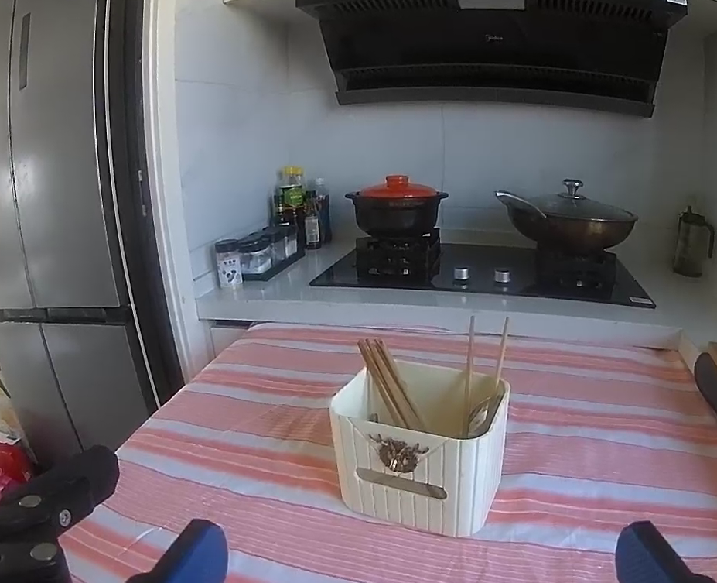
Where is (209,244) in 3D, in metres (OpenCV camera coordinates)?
(-0.356, -0.122, 1.106)

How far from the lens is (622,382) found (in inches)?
26.61

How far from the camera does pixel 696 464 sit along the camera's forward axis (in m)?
0.462

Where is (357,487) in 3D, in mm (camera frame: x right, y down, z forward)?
(-4, 199, 458)

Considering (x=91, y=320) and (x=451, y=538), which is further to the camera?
(x=91, y=320)

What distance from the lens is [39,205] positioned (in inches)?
41.89

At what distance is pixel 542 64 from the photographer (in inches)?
42.31

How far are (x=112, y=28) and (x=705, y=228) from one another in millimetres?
1517

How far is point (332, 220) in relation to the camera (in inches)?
59.87

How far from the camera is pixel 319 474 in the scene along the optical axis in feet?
1.742

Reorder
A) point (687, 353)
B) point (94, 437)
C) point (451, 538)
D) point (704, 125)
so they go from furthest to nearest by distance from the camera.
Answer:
point (94, 437), point (704, 125), point (687, 353), point (451, 538)

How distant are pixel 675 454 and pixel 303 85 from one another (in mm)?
1397

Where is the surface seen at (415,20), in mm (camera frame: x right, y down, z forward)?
(120, -705, 1077)

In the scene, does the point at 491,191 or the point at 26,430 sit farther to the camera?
the point at 26,430

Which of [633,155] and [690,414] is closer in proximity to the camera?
[690,414]

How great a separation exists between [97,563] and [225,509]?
167 mm

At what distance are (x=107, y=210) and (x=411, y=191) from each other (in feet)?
2.361

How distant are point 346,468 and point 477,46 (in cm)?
108.1

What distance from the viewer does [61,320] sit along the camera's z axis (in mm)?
1163

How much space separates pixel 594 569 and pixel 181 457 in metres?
0.518

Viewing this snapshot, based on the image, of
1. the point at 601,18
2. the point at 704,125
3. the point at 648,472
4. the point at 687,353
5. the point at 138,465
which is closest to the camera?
the point at 648,472

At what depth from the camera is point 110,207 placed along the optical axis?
980mm

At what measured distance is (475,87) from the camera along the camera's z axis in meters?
1.192
